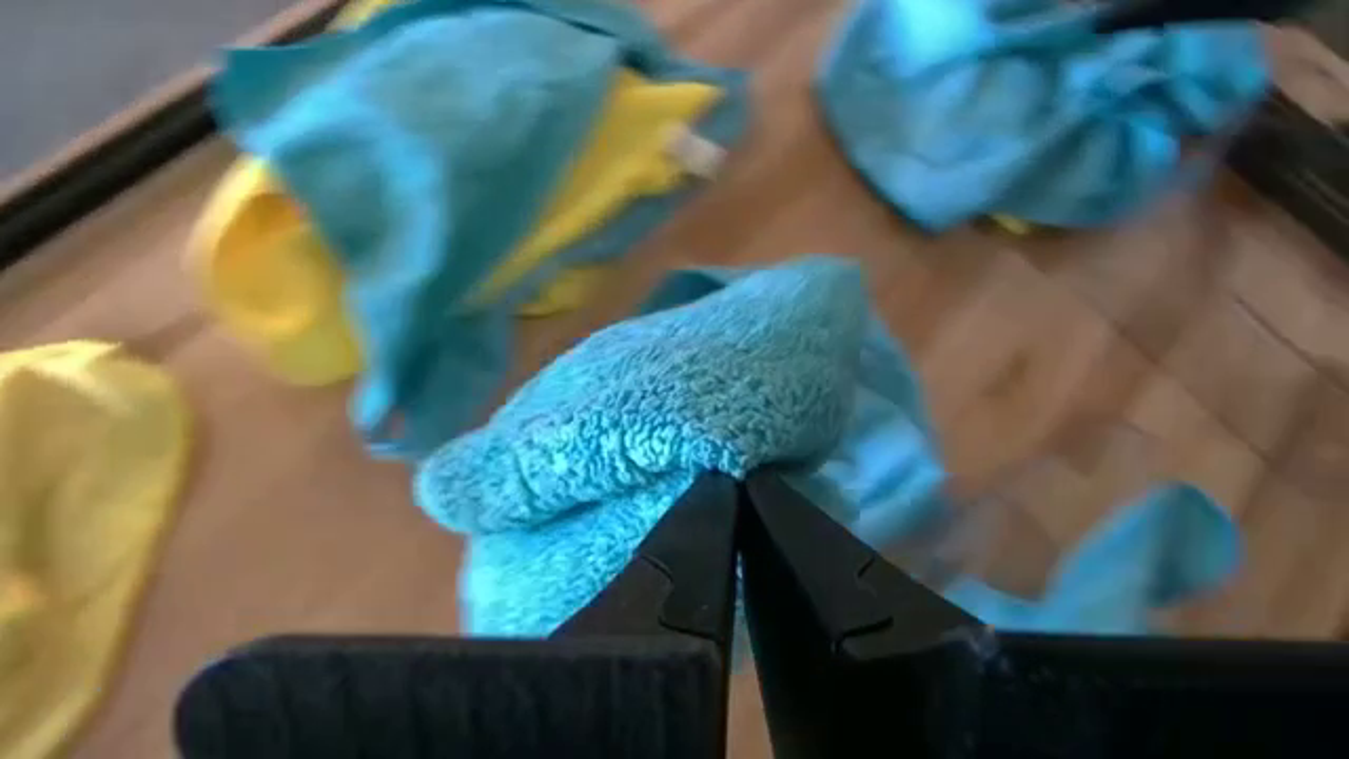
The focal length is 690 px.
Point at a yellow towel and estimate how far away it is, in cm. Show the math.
Pixel: (91, 403)
Edge pixels: (93, 342), (93, 705)
Size in the image = 705 - 342 = 363 px
Actual size ~ 17.4 cm
Distance = focal length * actual size / size in the image = 690 * 17.4 / 363 = 33.1 cm
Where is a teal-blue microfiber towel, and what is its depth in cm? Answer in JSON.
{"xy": [1014, 114], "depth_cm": 45.8}
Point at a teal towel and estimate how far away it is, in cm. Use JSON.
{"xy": [755, 376], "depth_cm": 12.1}
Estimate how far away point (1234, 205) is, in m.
0.52
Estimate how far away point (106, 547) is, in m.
0.33
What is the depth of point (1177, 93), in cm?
44.8
